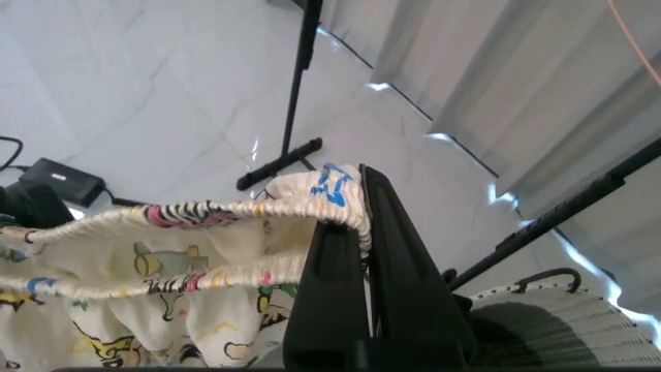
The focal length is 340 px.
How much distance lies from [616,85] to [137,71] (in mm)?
1738

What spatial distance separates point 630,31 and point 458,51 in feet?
1.810

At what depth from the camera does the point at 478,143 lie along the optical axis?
4.959 feet

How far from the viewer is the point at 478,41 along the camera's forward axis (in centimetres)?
129.5

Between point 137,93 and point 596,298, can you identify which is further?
point 137,93

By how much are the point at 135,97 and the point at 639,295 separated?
206.9cm

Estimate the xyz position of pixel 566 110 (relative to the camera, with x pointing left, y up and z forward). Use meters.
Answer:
(-0.854, 0.275, 1.182)

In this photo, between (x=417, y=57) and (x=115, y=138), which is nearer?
(x=115, y=138)

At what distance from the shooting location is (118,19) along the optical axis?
1.543 m

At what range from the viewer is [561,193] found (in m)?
1.247

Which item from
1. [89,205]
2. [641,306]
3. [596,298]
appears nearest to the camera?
[596,298]

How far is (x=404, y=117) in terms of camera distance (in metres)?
1.620

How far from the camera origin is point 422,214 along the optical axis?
1.323 m

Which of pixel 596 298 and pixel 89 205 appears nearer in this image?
pixel 596 298

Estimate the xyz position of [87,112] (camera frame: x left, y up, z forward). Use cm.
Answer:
(88.8, 27.5, 121.4)

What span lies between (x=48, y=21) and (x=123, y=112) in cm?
63.2

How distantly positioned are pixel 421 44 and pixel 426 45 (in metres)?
0.021

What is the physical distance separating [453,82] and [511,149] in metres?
0.380

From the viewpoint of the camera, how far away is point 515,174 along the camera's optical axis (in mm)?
1368

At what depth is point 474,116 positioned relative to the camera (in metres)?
1.464

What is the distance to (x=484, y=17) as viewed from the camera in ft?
4.057

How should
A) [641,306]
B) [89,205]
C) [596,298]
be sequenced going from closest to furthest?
[596,298], [89,205], [641,306]

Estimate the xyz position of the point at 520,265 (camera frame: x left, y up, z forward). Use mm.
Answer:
(-747, -305, 1290)
